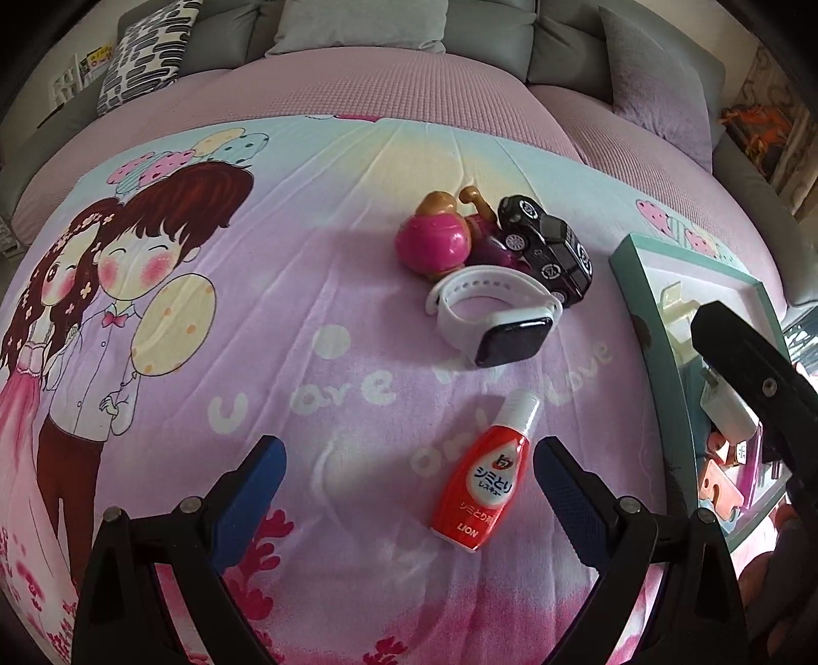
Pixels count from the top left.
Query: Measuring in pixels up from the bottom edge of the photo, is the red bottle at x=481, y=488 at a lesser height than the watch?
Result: yes
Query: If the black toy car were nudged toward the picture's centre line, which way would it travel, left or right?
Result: left
